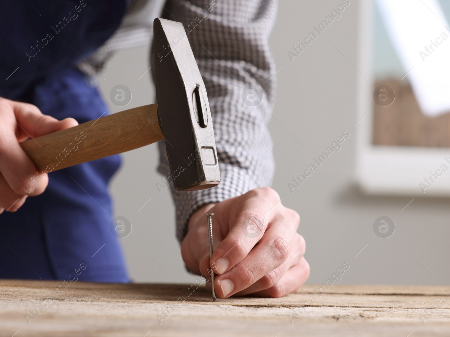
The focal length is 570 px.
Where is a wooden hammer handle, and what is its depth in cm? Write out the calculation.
Pixel: (95, 139)
Edge pixels: (30, 157), (158, 122)
Apparent span = √((158 - 30)² + (157 - 122)²) = 133 px
Physical span ≈ 9.3 cm
Distance = focal length × physical span / apparent span = 570 × 9.3 / 133 = 39.9 cm
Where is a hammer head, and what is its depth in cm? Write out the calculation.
Pixel: (183, 109)
Edge pixels: (164, 19), (199, 188)
Apparent span = √((199 - 164)² + (188 - 19)²) = 173 px
Physical span ≈ 10.9 cm
Distance = focal length × physical span / apparent span = 570 × 10.9 / 173 = 35.9 cm
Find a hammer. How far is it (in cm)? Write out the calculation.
Pixel: (148, 122)
Edge pixels: (38, 169), (206, 96)
Apparent span = √((206 - 38)² + (169 - 96)²) = 183 px
Physical span ≈ 11.9 cm
Distance = focal length × physical span / apparent span = 570 × 11.9 / 183 = 37.1 cm
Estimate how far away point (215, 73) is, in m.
0.513
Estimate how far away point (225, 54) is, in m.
0.523
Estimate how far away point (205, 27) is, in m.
0.515
